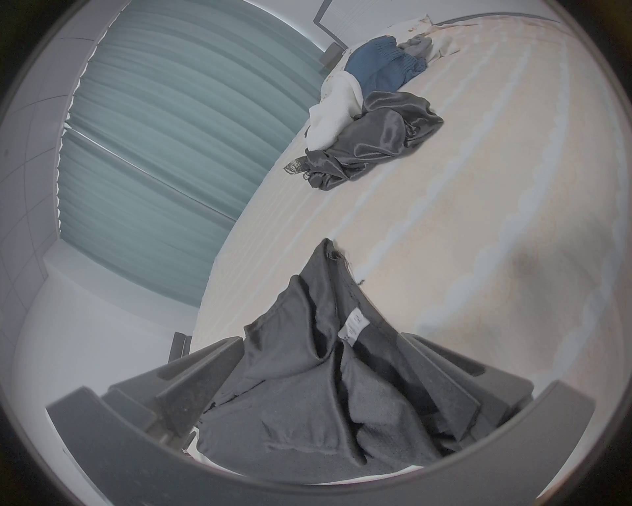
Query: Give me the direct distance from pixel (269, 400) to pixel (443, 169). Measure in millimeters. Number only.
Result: 296
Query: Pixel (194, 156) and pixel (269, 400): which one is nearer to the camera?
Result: pixel (269, 400)
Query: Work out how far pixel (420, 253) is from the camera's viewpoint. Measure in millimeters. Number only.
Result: 123
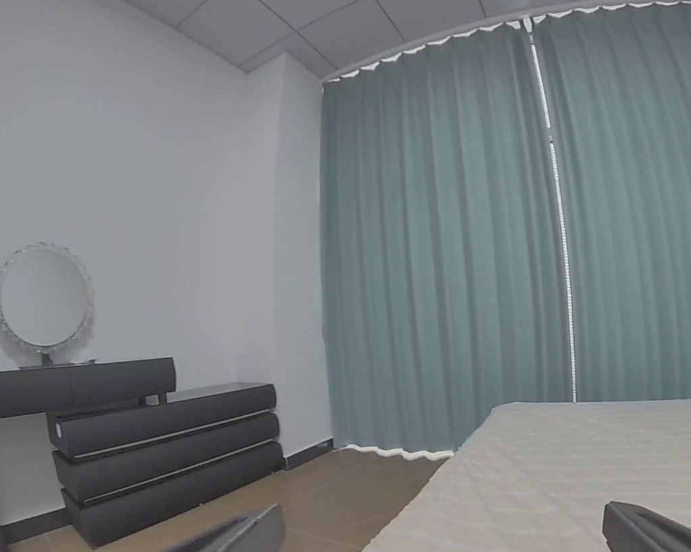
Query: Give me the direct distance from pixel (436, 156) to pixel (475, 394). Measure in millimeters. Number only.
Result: 1530
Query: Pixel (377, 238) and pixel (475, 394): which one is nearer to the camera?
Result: pixel (475, 394)
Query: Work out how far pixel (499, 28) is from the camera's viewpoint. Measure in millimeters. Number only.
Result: 2065
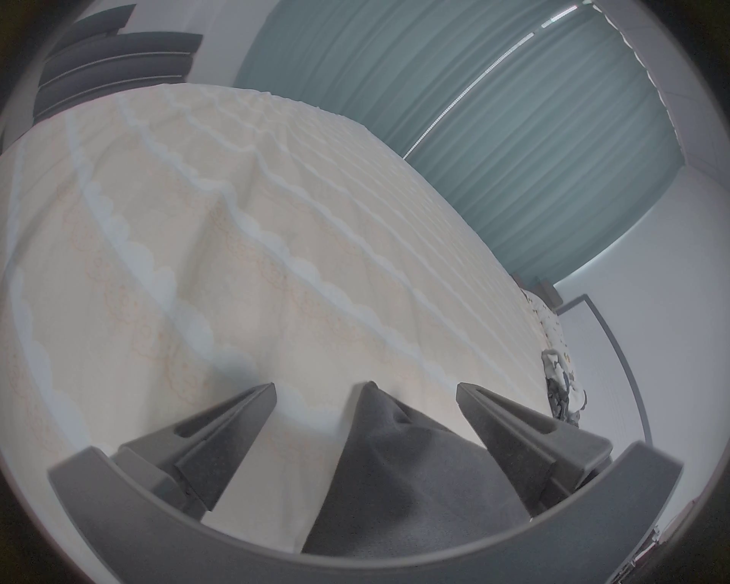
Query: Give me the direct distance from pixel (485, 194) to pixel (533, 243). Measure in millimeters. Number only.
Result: 603
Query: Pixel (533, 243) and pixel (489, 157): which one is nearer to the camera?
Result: pixel (489, 157)
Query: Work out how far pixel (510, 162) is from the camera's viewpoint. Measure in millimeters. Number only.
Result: 999
